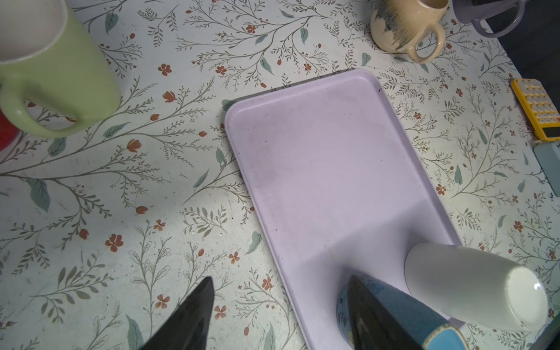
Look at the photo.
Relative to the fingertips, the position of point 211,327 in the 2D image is lower.
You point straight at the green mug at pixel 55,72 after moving 180 mm to the left and 86 mm up.
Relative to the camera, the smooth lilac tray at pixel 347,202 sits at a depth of 282 mm.
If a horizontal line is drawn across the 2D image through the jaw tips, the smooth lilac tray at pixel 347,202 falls above it.
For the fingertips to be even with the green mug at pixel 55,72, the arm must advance 118 mm.
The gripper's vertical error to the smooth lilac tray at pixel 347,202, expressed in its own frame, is 71 mm down.
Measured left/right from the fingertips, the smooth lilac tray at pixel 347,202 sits 98 mm to the right.
